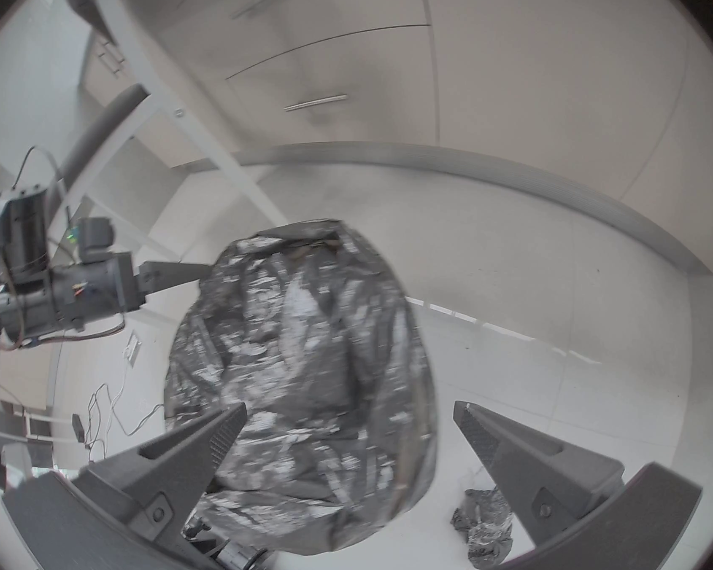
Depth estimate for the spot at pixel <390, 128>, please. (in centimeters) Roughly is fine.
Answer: The spot at pixel <390, 128> has a depth from the camera of 38 centimeters.
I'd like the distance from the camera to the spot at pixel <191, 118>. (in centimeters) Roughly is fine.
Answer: The estimated depth of the spot at pixel <191, 118> from the camera is 21 centimeters.
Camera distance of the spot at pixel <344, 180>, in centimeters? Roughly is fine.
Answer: The spot at pixel <344, 180> lies at roughly 56 centimeters from the camera.
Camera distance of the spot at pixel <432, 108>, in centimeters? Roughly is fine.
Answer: The camera is separated from the spot at pixel <432, 108> by 30 centimeters.
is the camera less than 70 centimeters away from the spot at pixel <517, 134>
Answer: yep
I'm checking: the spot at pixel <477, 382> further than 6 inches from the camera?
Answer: yep
